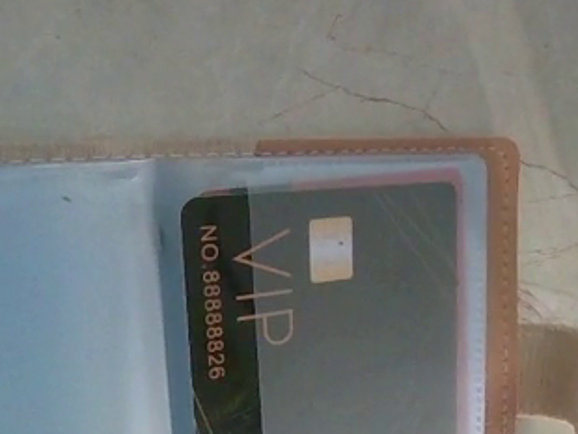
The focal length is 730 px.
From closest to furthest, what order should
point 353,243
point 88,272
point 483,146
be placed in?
1. point 88,272
2. point 353,243
3. point 483,146

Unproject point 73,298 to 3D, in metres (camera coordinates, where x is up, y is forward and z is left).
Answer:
(-0.012, 0.104, 0.030)

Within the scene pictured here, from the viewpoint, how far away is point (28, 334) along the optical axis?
0.10 m

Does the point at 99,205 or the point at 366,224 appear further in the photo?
the point at 366,224

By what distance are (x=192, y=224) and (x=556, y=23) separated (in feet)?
0.31

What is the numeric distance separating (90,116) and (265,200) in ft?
0.10

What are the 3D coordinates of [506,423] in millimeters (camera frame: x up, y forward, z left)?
(-46, 157, -48)

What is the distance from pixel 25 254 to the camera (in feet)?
0.33

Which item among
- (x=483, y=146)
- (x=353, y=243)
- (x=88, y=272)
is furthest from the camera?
(x=483, y=146)

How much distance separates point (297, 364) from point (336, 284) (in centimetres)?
1.5

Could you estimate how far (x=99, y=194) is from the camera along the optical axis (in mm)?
106

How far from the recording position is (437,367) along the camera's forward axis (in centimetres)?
13.9

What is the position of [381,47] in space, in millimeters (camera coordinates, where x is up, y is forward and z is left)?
(31, 139, -17)

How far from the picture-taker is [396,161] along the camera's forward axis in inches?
5.34

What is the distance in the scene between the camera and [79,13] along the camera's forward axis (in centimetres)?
11.5

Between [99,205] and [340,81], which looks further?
[340,81]

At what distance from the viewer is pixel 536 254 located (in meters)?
0.16

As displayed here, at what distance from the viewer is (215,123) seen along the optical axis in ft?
0.41

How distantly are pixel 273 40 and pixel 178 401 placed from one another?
0.205ft

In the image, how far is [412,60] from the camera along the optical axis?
0.14m

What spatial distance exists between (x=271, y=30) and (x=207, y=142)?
2.2 cm
